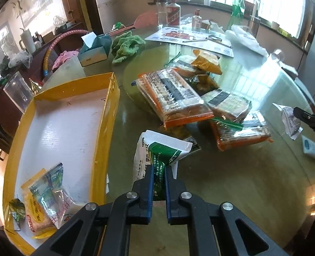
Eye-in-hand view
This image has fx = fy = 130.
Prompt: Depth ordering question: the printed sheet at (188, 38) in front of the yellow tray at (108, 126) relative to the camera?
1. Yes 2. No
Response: 2.

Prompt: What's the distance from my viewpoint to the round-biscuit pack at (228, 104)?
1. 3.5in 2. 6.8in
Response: 2.

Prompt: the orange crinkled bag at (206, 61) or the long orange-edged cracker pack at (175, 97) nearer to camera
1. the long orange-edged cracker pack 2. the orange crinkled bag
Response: 1.

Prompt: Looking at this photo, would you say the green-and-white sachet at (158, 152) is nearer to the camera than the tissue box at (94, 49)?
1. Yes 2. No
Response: 1.

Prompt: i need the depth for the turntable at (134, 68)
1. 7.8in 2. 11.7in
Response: 2.

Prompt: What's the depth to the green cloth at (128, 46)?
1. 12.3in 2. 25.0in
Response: 1.

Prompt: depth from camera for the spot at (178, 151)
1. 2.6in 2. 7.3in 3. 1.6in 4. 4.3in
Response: 4.

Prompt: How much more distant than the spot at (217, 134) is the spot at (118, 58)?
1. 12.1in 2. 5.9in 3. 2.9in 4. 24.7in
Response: 2.

